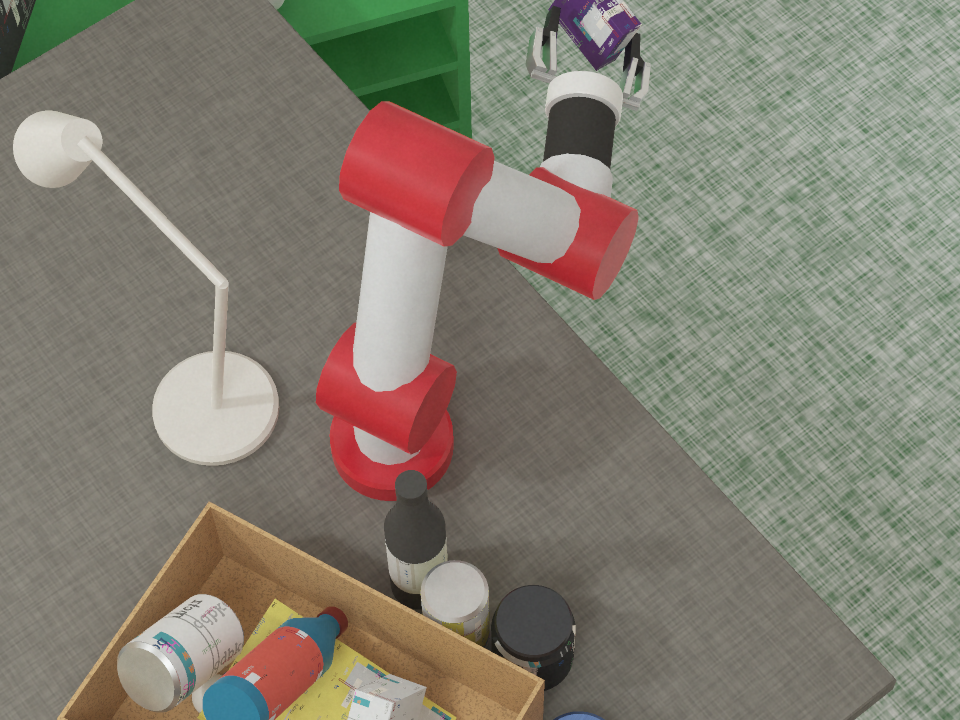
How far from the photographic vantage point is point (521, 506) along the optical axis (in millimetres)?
2262

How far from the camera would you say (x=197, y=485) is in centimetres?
227.8

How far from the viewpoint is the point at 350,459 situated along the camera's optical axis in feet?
7.389

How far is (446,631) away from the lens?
2.066 meters

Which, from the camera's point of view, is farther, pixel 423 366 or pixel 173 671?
pixel 423 366

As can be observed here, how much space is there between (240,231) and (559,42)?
1.272m

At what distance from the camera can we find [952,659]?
304.0 centimetres

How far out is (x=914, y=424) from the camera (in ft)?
10.573

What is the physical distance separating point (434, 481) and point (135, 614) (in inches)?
14.14

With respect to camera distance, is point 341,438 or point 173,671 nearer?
point 173,671

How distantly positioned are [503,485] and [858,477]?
1053 mm

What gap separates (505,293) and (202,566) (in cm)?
46.5

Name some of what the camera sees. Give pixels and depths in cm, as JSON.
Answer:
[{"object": "bottle", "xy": [413, 538], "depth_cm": 207.2}]

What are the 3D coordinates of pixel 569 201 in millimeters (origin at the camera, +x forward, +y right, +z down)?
(2109, 88, -155)

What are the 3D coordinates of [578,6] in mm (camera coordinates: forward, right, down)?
(2276, 104, -373)

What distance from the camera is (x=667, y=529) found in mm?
2247

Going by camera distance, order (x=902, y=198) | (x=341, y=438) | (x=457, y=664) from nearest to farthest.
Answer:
(x=457, y=664) < (x=341, y=438) < (x=902, y=198)

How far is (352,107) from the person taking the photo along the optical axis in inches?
99.05
